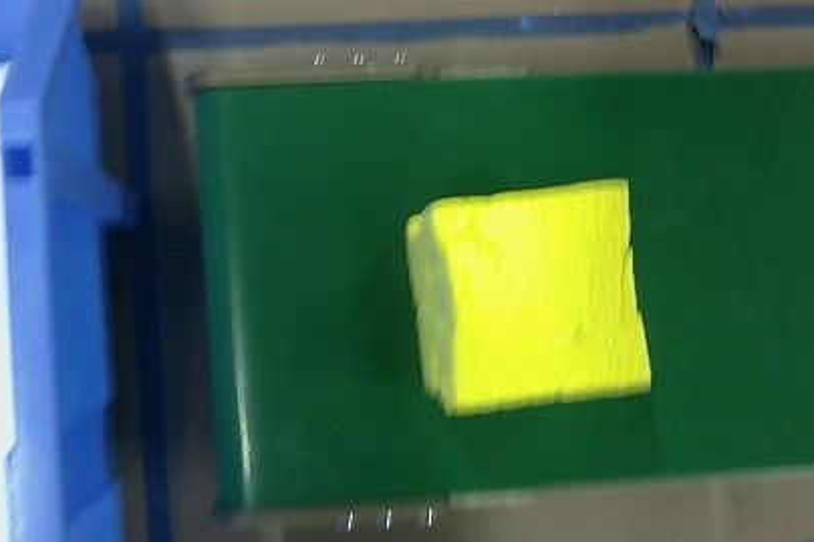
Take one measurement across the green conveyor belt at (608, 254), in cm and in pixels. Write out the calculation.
Physical size ≈ 14.2 cm
Edges: (600, 76), (619, 479)
Size in pixels = sqrt((619 - 600)^2 + (479 - 76)^2) = 403 px
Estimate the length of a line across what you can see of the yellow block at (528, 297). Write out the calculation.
Physical size ≈ 7.1 cm
Edges: (418, 311), (634, 284)
Size in pixels = sqrt((634 - 418)^2 + (311 - 284)^2) = 218 px
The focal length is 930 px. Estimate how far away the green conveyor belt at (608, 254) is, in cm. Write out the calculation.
Distance from the camera = focal length * physical size / size in pixels = 930 * 14.2 / 403 = 32.8 cm
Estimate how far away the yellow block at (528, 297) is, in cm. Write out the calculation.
Distance from the camera = focal length * physical size / size in pixels = 930 * 7.1 / 218 = 30.3 cm
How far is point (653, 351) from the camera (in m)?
0.329
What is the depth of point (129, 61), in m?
0.385
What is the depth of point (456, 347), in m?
0.292
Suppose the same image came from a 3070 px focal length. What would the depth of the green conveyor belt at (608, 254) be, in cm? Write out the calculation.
Distance from the camera = focal length * physical size / size in pixels = 3070 * 14.2 / 403 = 108.2 cm
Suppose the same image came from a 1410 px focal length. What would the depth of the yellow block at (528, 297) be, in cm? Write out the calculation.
Distance from the camera = focal length * physical size / size in pixels = 1410 * 7.1 / 218 = 45.9 cm
